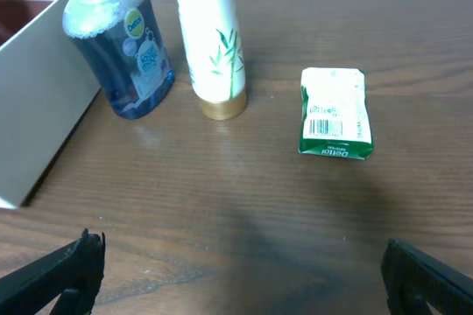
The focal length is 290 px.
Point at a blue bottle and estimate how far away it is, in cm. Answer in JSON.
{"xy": [110, 27], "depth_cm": 21.5}
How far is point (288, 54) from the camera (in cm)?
32.5
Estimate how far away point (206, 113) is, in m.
0.272
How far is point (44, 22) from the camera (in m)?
0.239
